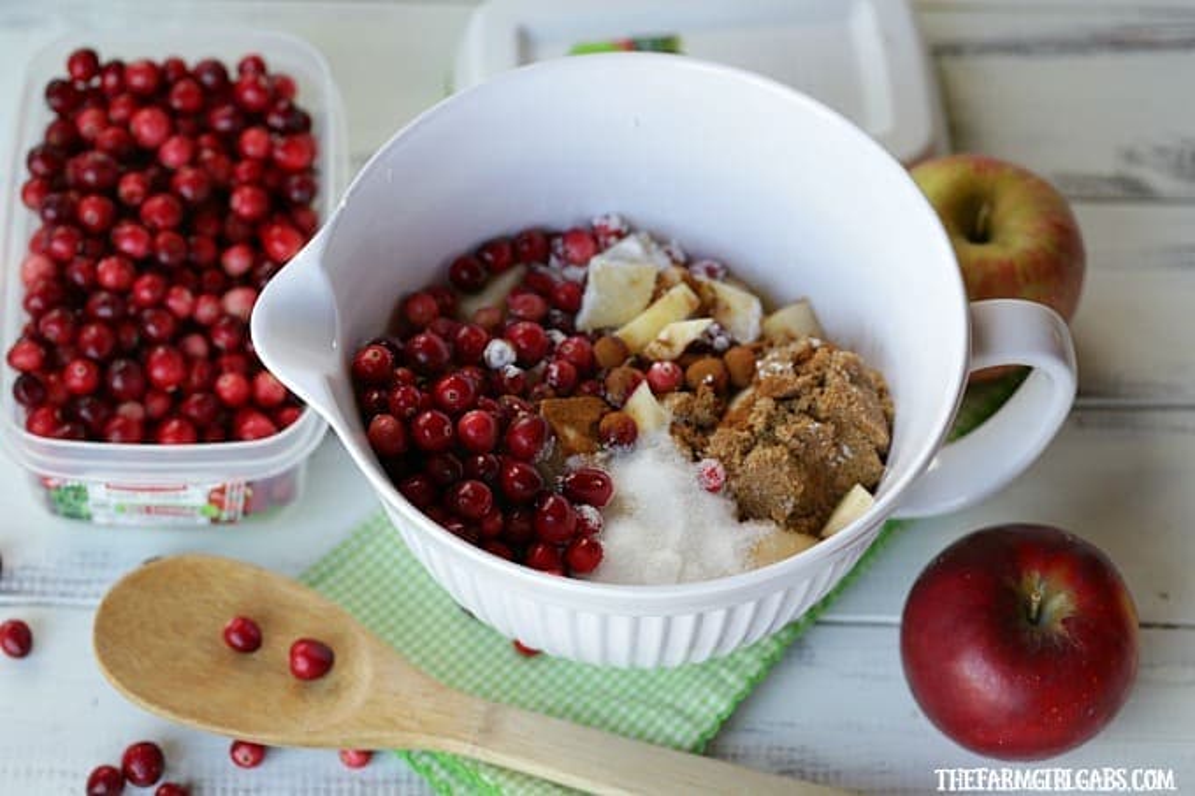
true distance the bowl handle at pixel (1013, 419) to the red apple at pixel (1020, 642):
3.0 inches
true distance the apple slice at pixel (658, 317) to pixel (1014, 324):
5.0 inches
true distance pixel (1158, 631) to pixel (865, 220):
7.0 inches
